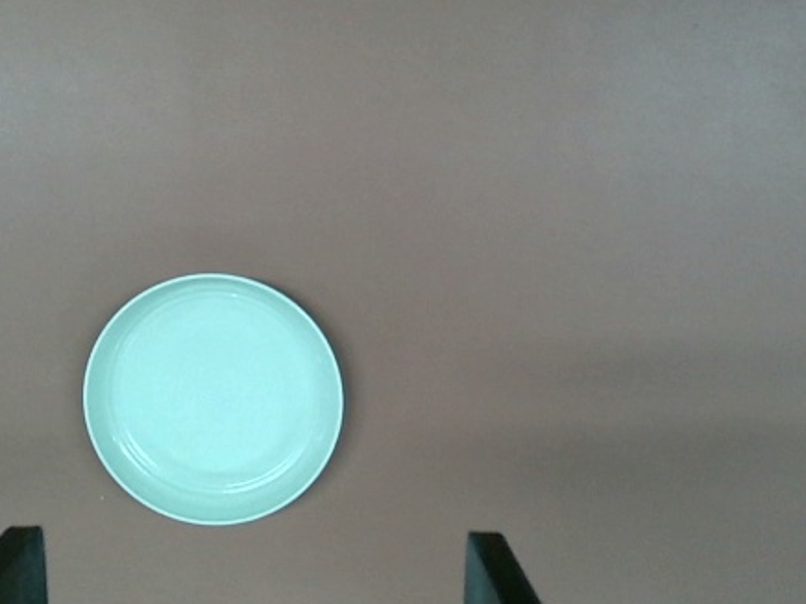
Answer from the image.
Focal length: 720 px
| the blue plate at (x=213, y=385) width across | 7.9 in |
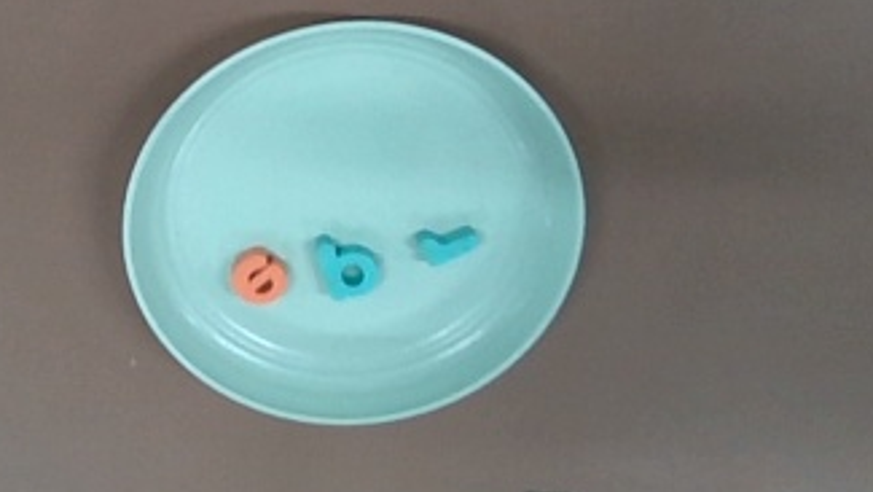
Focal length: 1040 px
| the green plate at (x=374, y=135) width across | 7.8 in |
